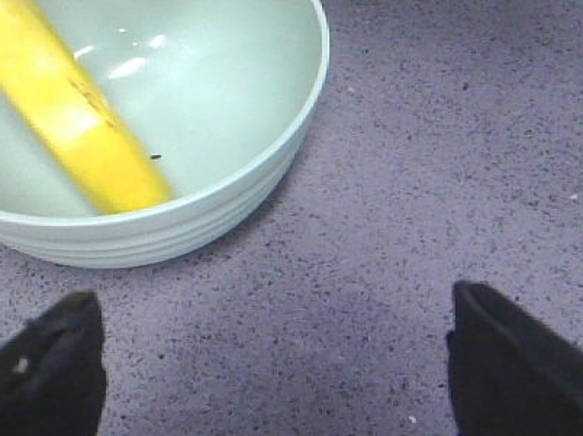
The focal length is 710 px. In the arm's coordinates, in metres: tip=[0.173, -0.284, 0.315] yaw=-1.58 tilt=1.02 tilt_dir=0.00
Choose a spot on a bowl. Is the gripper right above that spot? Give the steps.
Bowl: pixel (199, 38)
Going straight down, the gripper lands: below the image
Offset right in the image ~ -0.038 m
Offset up in the image ~ 0.263 m
Image right, in the arm's axes = (cos(yaw), sin(yaw)) = (cos(-1.58), sin(-1.58)) = (-0.009, -1.000)
Image up, in the arm's axes = (-sin(yaw), cos(yaw)) = (1.000, -0.009)
Move = offset right * image right + offset up * image up = -0.038 * (-0.009, -1.000) + 0.263 * (1.000, -0.009) = (0.263, 0.036) m
Target = tip + move = (0.173, -0.284) + (0.263, 0.036) = (0.436, -0.248) m
Distance to move = sqrt(0.263**2 + 0.036**2) = 0.265 m
Lined up (within 0.02 m)? 0.265 >= 0.02, so no
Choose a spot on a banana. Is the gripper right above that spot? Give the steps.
Banana: pixel (26, 54)
Going straight down, the gripper lands: below the image
Offset right in the image ~ -0.102 m
Offset up in the image ~ 0.178 m
Image right, in the arm's axes = (cos(yaw), sin(yaw)) = (cos(-1.58), sin(-1.58)) = (-0.009, -1.000)
Image up, in the arm's axes = (-sin(yaw), cos(yaw)) = (1.000, -0.009)
Move = offset right * image right + offset up * image up = -0.102 * (-0.009, -1.000) + 0.178 * (1.000, -0.009) = (0.179, 0.100) m
Target = tip + move = (0.173, -0.284) + (0.179, 0.100) = (0.352, -0.184) m
Distance to move = sqrt(0.179**2 + 0.100**2) = 0.205 m
Lined up (within 0.02 m)? 0.205 >= 0.02, so no
